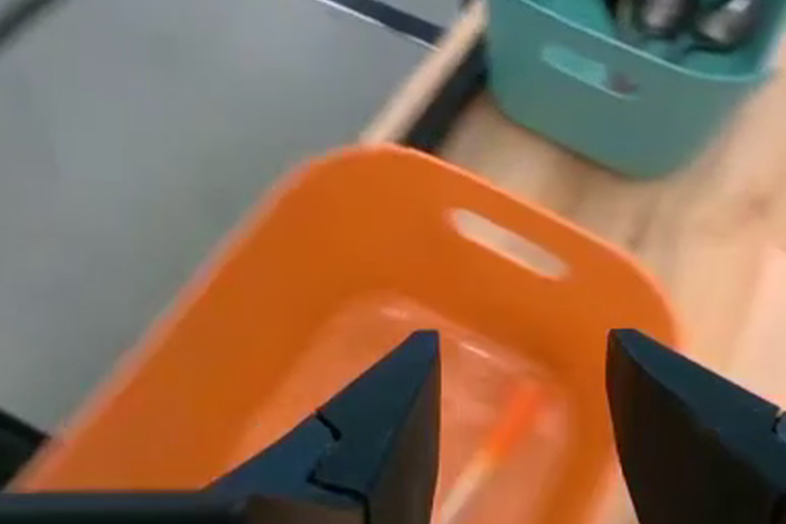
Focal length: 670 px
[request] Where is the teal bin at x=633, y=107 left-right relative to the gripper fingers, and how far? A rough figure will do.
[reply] Right by 86 mm.
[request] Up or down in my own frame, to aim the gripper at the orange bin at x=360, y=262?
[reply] Down.
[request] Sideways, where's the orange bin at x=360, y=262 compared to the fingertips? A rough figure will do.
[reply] Left by 66 mm.
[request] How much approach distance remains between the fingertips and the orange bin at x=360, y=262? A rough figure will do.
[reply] Approx. 233 mm.
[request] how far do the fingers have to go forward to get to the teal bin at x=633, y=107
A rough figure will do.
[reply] Approx. 291 mm.
